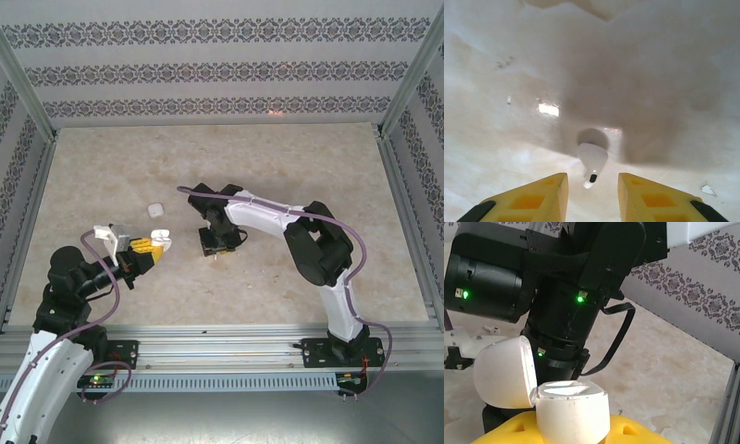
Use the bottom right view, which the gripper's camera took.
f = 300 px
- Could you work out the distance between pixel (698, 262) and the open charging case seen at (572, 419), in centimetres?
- 77.1 centimetres
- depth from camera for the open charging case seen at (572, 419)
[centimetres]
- 7.4 centimetres
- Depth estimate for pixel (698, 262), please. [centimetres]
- 76.8 centimetres
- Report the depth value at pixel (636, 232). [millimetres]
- 187 millimetres
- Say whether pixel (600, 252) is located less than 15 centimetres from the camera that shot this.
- no
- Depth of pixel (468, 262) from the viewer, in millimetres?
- 198 millimetres
